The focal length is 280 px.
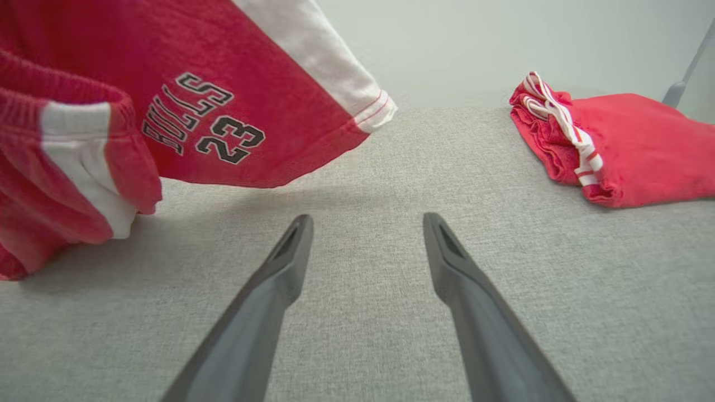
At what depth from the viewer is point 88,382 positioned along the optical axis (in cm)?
15.4

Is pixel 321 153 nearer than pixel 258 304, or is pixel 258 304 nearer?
pixel 258 304

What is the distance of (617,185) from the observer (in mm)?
188

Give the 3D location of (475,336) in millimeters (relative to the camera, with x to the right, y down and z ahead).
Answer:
(29, 33, 65)

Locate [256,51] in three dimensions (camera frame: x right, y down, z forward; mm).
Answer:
(-49, -74, 136)

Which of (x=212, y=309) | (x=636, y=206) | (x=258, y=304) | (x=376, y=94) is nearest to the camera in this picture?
(x=258, y=304)

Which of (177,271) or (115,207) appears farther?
(177,271)

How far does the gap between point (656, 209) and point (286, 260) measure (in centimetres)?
26.9

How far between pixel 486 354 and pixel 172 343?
182 millimetres

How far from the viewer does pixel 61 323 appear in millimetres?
183

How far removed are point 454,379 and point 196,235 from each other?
0.210 m

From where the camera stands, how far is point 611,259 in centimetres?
17.0

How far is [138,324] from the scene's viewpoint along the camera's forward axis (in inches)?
6.88

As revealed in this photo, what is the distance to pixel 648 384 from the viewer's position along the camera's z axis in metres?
0.124

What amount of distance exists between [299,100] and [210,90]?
48 mm

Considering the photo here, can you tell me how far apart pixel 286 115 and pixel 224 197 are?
5.30 inches

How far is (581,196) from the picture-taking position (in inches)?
8.27

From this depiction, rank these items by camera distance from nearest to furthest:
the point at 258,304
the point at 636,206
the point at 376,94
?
the point at 258,304
the point at 376,94
the point at 636,206

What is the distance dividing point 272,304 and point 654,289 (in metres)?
0.217

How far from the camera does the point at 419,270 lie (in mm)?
180

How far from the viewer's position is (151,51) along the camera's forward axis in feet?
0.432

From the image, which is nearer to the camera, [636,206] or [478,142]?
[636,206]

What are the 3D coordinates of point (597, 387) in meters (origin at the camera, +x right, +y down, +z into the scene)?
(0.118, 0.092, 0.127)
